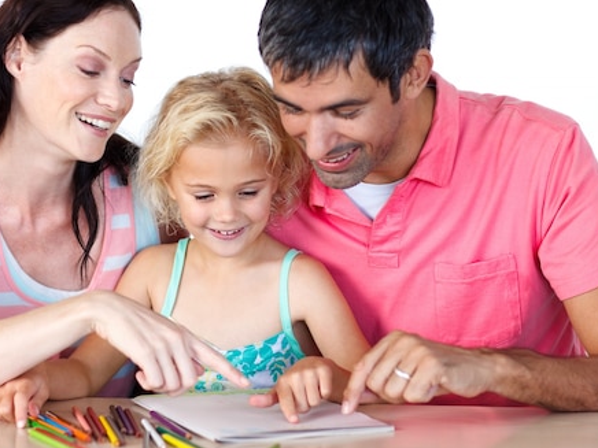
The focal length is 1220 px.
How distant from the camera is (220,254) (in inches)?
91.4

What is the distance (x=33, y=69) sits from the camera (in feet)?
7.38

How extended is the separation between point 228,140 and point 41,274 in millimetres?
449

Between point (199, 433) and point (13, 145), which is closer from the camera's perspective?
point (199, 433)

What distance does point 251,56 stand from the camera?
4472 millimetres

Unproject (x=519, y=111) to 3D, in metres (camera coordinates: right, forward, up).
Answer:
(0.43, 2.39, 0.22)

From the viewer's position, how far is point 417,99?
239 centimetres

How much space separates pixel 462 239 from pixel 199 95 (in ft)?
1.88

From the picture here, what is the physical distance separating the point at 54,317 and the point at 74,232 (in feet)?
1.78

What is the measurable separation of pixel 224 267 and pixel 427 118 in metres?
0.50

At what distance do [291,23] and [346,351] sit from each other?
0.61 meters

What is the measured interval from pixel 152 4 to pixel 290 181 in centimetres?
236

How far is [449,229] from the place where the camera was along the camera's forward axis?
2340mm

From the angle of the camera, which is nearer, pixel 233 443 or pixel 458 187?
pixel 233 443

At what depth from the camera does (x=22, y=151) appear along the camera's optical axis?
2336mm

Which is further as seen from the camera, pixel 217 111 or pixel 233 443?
pixel 217 111

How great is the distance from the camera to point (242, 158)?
2.26 m

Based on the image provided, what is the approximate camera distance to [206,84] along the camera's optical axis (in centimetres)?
237

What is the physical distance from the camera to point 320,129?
7.00ft

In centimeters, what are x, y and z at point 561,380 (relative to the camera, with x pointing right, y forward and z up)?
(43, 201, -25)

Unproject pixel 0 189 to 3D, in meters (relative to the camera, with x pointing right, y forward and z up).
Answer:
(-0.57, 2.33, 0.07)
